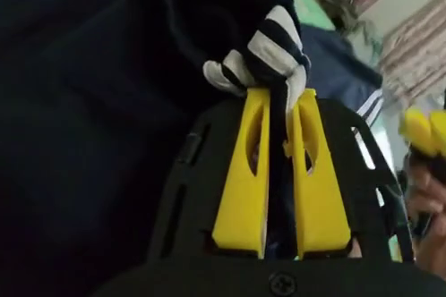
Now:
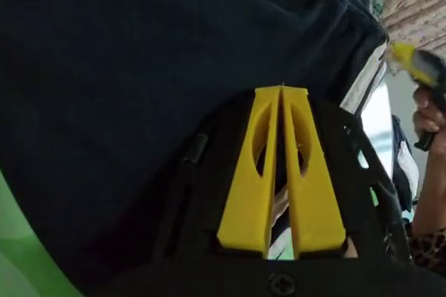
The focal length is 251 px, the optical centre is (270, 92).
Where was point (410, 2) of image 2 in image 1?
[408, 35]
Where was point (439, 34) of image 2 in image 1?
[442, 61]
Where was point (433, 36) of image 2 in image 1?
[437, 64]
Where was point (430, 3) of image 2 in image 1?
[428, 32]
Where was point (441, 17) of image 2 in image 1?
[441, 43]
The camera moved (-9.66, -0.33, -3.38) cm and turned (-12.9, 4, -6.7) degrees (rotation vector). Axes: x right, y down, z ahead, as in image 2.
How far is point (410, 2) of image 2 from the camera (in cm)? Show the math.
In image 1: (408, 35)
Lens distortion: too large to triangulate
Depth by eye ~ 213.2 cm
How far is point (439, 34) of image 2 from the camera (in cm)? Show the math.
In image 1: (442, 61)
Lens distortion: too large to triangulate
Depth by eye ~ 215.1 cm
